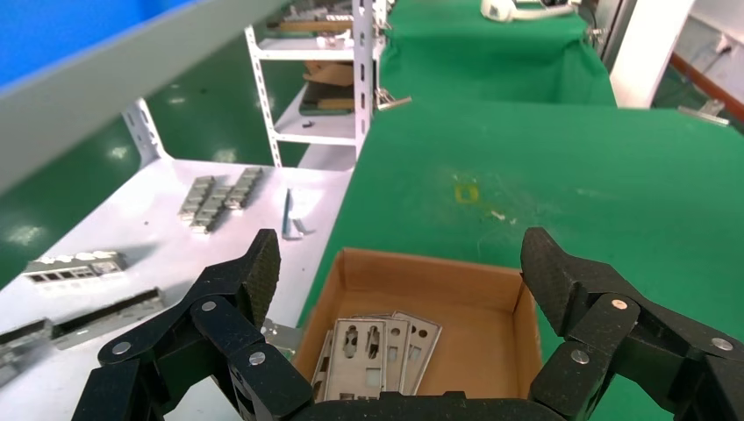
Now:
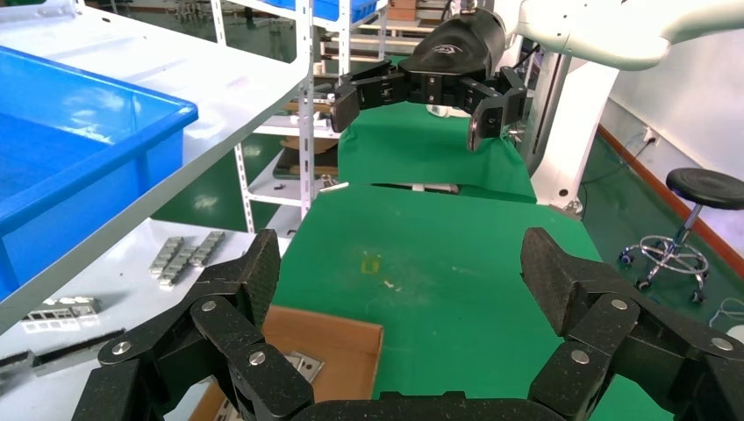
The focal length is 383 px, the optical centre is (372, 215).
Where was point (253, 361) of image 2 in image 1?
on the gripper
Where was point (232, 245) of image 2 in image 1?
[273, 183]
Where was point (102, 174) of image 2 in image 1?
out of view
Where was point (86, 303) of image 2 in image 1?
[108, 259]
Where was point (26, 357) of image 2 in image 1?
[43, 327]
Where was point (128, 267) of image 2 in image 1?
[153, 214]
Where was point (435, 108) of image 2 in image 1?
[494, 9]
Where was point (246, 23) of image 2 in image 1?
out of view
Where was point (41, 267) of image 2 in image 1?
out of view
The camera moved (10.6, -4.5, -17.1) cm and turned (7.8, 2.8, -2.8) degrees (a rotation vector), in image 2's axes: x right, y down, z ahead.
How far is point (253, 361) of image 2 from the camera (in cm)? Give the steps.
In image 1: it moves with the camera, so can't triangulate
Estimated depth: about 8.7 cm
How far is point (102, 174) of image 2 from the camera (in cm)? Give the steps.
In image 1: out of view, so can't triangulate
Estimated depth: about 29.1 cm
